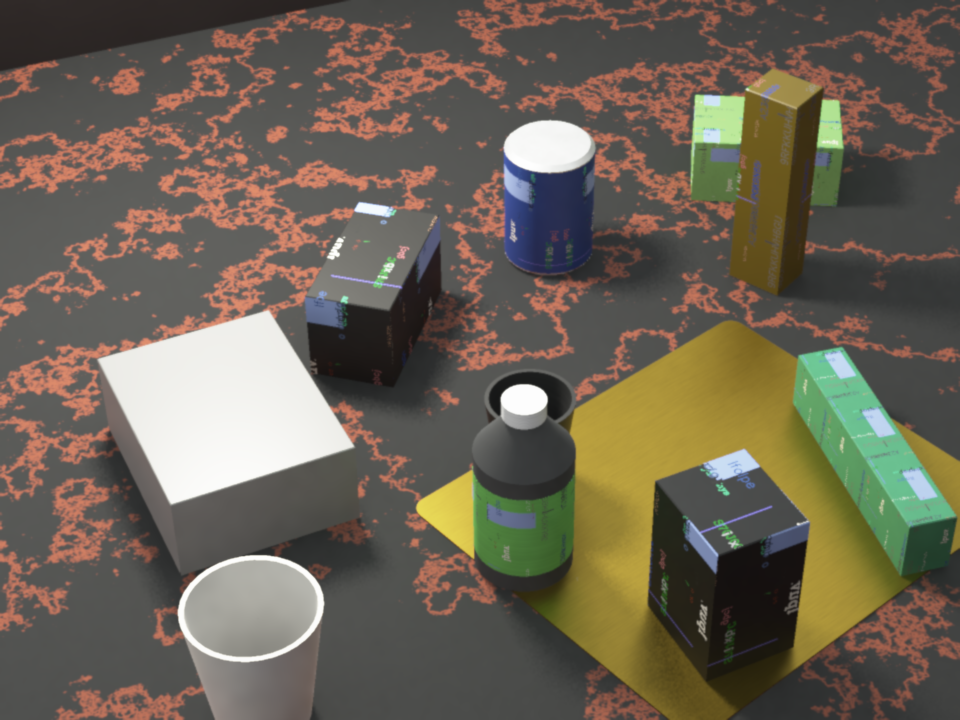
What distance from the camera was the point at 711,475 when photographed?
1.271m

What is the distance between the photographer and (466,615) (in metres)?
1.340

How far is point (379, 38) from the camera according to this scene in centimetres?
194.2

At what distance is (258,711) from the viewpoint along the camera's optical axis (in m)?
1.221

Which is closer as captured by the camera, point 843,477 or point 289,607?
point 289,607

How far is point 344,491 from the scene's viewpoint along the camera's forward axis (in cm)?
139.2

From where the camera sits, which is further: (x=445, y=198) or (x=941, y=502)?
(x=445, y=198)

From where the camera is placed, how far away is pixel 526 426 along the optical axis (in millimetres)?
1285

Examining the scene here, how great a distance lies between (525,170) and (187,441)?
0.374m

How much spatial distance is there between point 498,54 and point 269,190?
308mm

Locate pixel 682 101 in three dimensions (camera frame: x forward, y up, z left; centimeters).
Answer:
(184.6, 24.3, -19.0)

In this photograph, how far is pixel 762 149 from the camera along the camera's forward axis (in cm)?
154.1

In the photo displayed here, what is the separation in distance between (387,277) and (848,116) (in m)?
0.543

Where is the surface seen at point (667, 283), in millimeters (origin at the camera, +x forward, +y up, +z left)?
(1627, 63, -155)

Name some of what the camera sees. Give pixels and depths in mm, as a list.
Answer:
- box [775, 180]: 1548 mm

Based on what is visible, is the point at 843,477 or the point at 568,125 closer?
the point at 843,477

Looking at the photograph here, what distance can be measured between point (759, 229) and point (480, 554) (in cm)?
40.2

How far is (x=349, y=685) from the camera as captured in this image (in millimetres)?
1292
